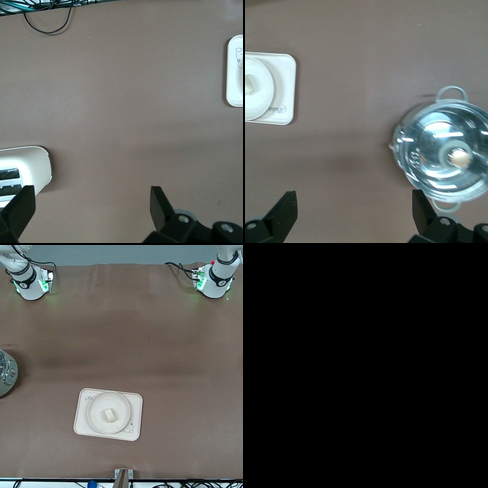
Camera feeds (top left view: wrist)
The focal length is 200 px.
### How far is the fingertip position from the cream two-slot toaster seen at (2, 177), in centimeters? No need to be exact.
Around 45 centimeters, I'd say.

